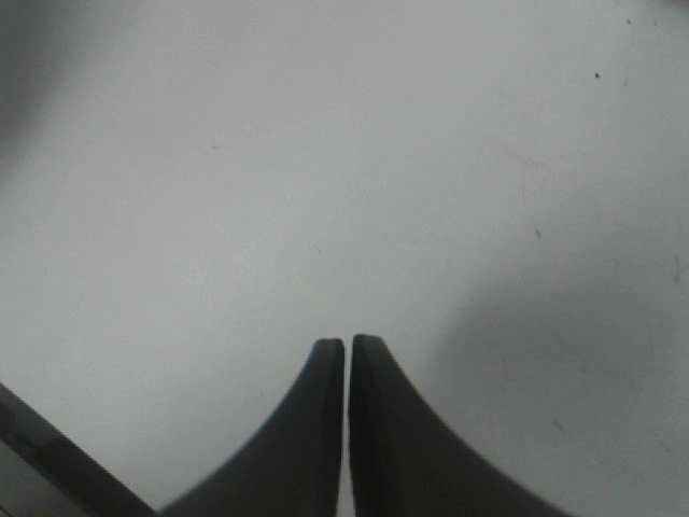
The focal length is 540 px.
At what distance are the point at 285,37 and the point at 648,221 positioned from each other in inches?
7.23

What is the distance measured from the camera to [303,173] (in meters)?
0.251

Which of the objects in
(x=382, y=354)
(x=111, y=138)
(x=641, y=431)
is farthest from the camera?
(x=111, y=138)

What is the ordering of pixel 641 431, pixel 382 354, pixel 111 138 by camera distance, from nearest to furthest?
pixel 382 354, pixel 641 431, pixel 111 138

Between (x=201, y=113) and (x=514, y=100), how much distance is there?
14.6cm

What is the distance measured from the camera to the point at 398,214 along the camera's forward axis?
0.805ft

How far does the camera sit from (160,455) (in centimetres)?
24.9

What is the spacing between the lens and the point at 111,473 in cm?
25.1

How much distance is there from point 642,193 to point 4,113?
304mm

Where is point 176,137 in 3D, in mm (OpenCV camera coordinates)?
(-81, -48, 260)

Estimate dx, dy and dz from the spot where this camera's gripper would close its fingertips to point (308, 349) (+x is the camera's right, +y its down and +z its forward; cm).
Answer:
(-1.7, 2.0, 12.4)

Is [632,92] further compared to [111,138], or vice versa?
[111,138]

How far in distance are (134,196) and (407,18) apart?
0.507 ft

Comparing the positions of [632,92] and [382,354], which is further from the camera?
[632,92]

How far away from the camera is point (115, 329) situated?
0.256 m

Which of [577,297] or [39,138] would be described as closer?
[577,297]

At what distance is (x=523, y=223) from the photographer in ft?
0.786

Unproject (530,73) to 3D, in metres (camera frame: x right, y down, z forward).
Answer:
(0.084, -0.074, 0.244)

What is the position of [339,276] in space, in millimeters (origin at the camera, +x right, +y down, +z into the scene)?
(-2, 18, 246)

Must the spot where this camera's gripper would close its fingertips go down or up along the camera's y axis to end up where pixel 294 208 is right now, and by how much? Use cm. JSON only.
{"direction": "up", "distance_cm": 4.5}

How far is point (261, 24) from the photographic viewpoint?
0.850 ft

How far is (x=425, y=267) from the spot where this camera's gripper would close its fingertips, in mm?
128

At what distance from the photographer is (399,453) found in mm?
73

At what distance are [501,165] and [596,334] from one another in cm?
8.4

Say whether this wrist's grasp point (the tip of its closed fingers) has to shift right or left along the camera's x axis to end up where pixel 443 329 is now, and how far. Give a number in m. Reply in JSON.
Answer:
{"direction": "right", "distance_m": 0.044}

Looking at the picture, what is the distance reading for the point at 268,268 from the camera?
9.81 inches
